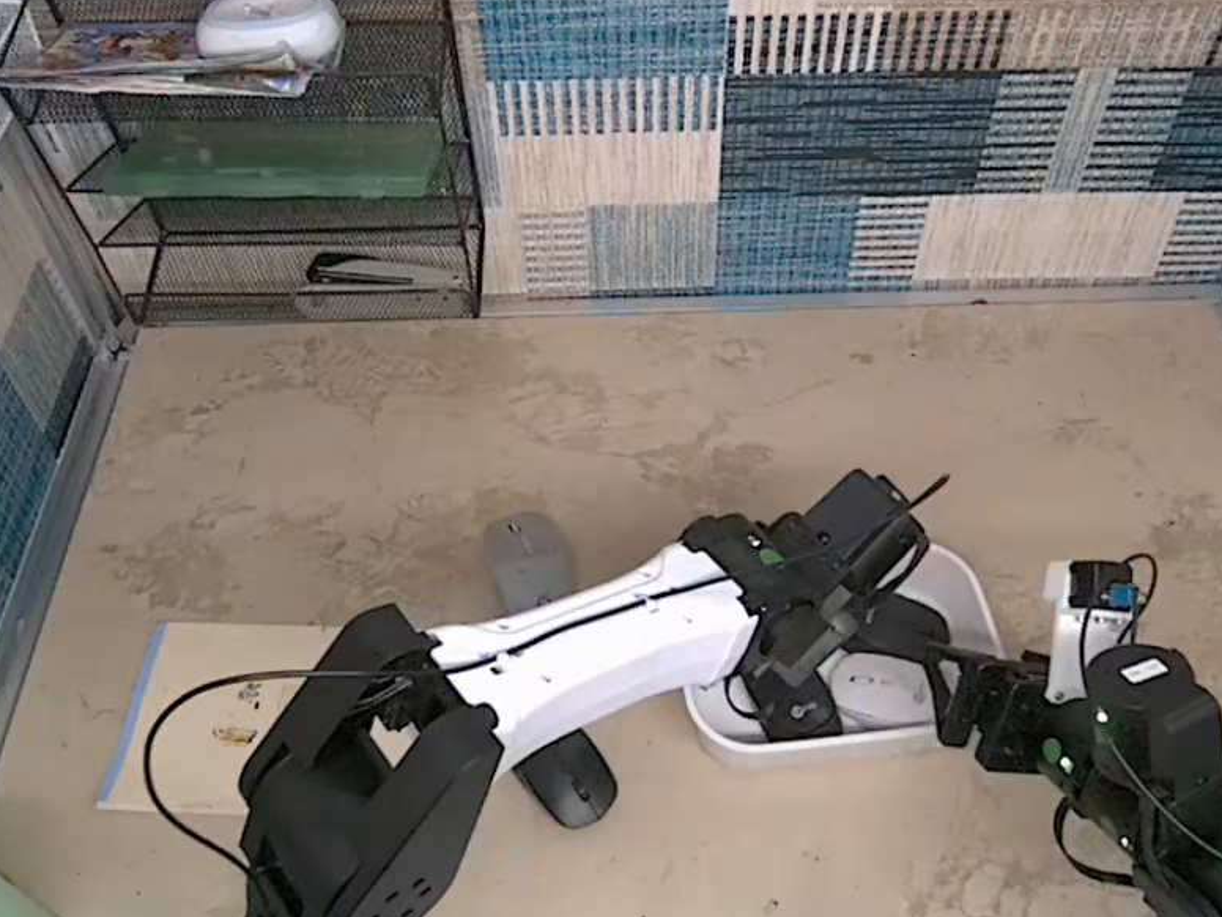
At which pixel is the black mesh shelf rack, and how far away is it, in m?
(292, 141), 1.092 m
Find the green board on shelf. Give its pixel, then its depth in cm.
(268, 159), 98.6 cm
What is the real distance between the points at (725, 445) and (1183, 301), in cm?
52.7
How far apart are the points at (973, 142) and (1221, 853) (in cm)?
70.3
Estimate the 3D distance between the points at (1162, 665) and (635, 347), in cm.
64.4
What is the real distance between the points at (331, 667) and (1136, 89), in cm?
91.3
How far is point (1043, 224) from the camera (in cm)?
121.0
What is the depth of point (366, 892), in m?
0.50
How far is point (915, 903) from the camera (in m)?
0.86
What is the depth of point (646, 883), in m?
0.87
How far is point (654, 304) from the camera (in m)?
1.26
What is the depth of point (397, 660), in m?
0.52
